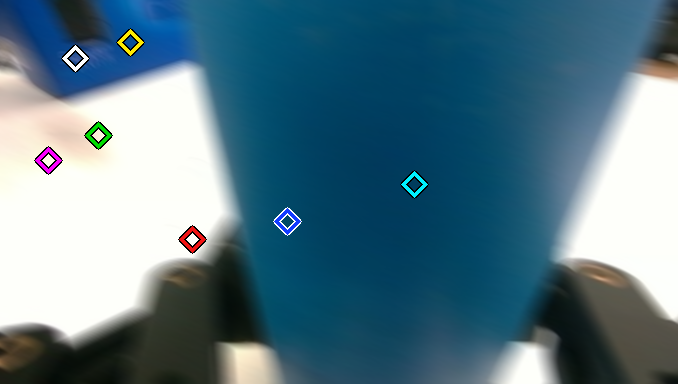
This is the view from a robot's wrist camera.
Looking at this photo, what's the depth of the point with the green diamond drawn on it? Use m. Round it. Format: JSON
{"estimate_m": 0.31}
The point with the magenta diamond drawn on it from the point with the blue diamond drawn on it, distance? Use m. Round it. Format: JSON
{"estimate_m": 0.32}
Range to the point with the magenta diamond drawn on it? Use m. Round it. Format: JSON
{"estimate_m": 0.28}
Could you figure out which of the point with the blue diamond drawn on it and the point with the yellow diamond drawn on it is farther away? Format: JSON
{"estimate": "point with the yellow diamond drawn on it"}
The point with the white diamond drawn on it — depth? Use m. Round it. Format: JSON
{"estimate_m": 0.36}
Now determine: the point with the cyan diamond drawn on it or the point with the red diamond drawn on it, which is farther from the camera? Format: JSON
{"estimate": "point with the red diamond drawn on it"}
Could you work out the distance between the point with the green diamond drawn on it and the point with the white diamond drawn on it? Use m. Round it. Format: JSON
{"estimate_m": 0.12}
